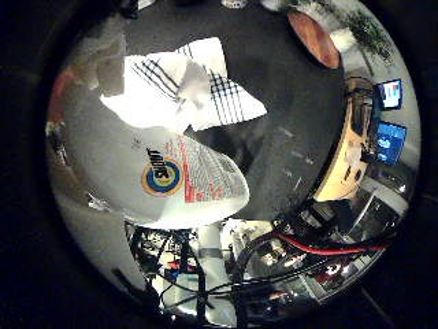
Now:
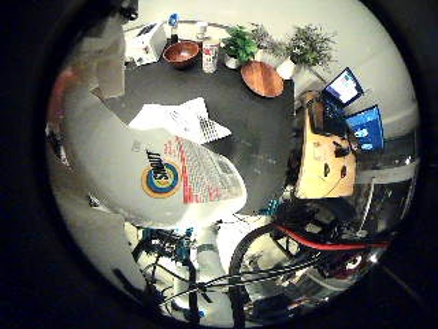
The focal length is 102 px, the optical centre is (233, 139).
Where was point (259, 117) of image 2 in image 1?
[310, 92]
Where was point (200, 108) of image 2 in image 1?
[214, 57]
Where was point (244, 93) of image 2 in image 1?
[290, 50]
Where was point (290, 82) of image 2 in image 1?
[341, 58]
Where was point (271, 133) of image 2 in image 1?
[319, 121]
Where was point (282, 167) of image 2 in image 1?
[317, 169]
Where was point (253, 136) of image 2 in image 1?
[298, 122]
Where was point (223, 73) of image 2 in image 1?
[258, 13]
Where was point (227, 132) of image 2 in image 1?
[262, 109]
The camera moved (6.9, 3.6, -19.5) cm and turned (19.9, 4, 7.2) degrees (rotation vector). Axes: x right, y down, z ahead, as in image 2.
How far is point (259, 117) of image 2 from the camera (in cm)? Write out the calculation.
Same point in image 1: (310, 92)
Lens distortion: too large to triangulate
Depth ≈ 49.2 cm
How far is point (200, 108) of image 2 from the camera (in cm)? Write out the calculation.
Same point in image 1: (214, 57)
Lens distortion: too large to triangulate
Depth ≈ 40.7 cm
